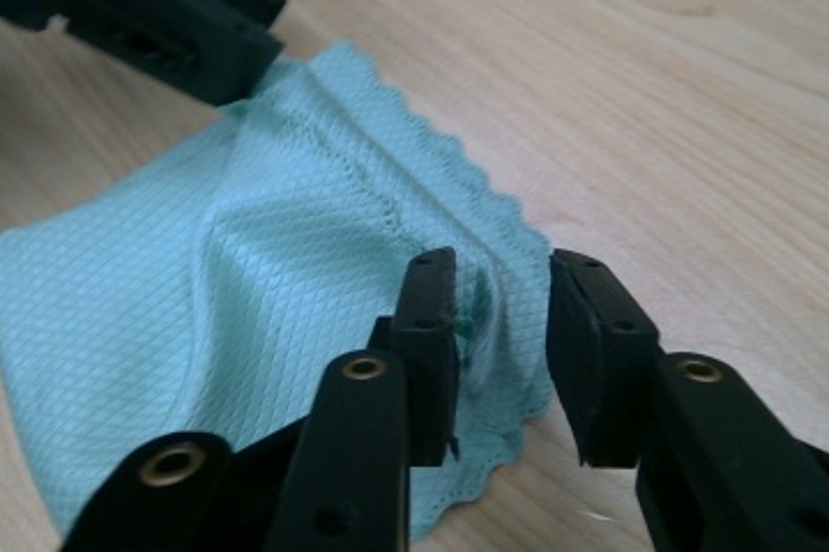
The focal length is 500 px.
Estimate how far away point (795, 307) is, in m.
0.13
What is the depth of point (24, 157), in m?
0.15
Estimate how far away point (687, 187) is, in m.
0.14
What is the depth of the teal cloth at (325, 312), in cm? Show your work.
Actual span ≈ 12.2 cm
Endpoints: (43, 489), (509, 198)
Apparent span = √((509 − 43)² + (489 − 198)²) = 549 px
Depth = focal length × actual span / apparent span = 500 × 12.2 / 549 = 11.1 cm
